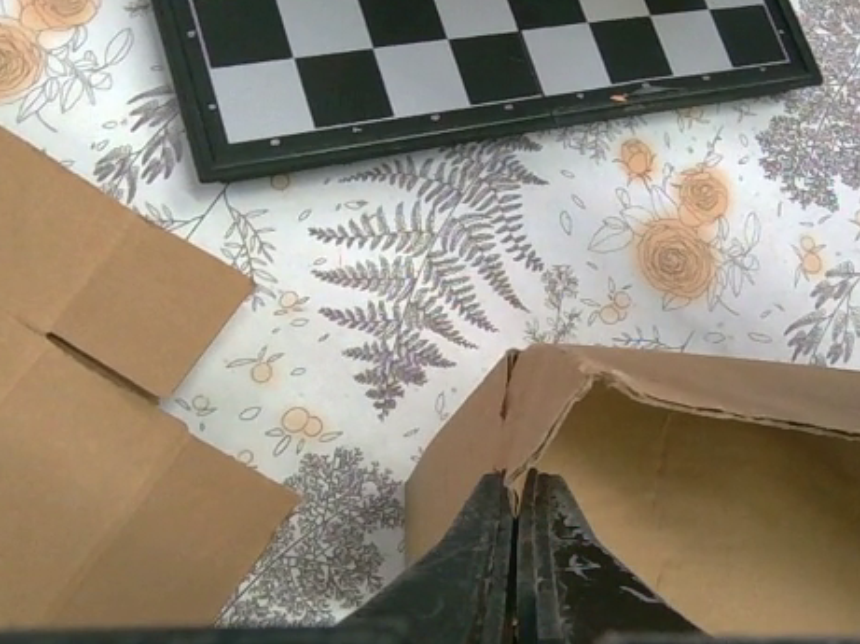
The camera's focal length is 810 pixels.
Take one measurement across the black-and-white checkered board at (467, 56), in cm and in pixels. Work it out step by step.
Real size ≈ 31.4 cm
Endpoints: (170, 56), (810, 56)
Size in the image = 810 - 170 = 640 px
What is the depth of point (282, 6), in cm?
35.2
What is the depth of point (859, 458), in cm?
18.8
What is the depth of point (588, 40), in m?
0.390
